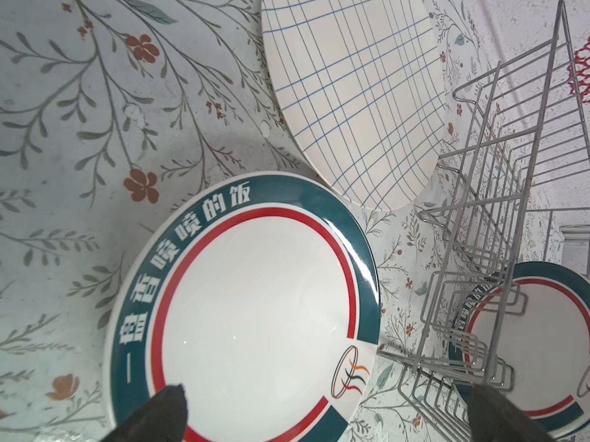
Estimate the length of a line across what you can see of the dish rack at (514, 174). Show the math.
Physical size ≈ 55.9 cm
Opposite edges: (446, 441), (567, 23)
Size in the image = √((567 − 446)² + (441 − 23)²) = 435 px
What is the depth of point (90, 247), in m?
0.158
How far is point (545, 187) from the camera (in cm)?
71.7
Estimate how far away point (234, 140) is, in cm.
20.9
